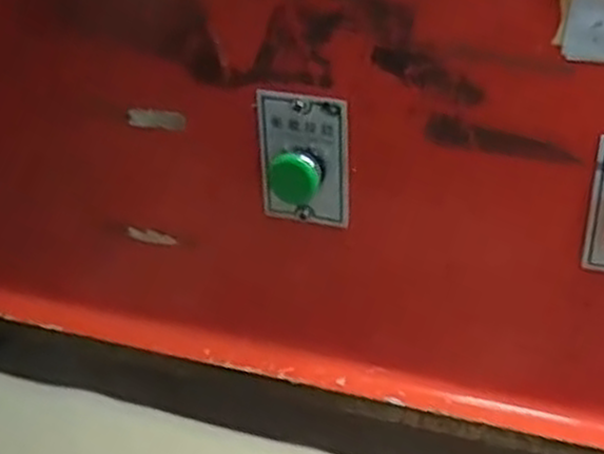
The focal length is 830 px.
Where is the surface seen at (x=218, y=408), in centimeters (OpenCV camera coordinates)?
(-6.5, 14.3, 66.7)

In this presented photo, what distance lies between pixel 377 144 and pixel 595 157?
134 mm

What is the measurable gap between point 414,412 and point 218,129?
34.0 cm

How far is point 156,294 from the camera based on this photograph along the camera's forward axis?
82.6 centimetres

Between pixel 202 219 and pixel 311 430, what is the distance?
274 mm

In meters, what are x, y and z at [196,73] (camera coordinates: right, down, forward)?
(-0.067, -0.098, 0.540)

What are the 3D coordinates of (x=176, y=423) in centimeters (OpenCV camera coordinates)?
(-11.1, 17.5, 75.5)

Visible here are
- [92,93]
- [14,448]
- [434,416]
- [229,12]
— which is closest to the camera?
[229,12]

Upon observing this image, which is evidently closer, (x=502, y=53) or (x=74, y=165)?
(x=502, y=53)

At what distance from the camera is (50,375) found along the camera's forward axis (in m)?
0.771

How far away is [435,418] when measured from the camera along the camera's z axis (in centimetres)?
58.9

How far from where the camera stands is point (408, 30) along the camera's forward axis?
472 millimetres

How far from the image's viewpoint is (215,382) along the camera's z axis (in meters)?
0.658

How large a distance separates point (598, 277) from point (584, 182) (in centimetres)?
6.6

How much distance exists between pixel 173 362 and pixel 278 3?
1.021 ft

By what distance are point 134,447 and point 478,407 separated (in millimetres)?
297

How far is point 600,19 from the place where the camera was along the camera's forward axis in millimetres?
426

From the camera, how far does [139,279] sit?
2.700 feet

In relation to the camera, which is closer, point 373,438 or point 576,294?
point 576,294

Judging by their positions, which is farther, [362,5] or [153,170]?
[153,170]

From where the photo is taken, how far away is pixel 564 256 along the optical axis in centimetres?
51.0

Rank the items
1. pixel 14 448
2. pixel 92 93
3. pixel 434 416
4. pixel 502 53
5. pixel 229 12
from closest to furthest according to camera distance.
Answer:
pixel 502 53, pixel 229 12, pixel 434 416, pixel 14 448, pixel 92 93

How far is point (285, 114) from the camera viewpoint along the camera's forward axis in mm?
533
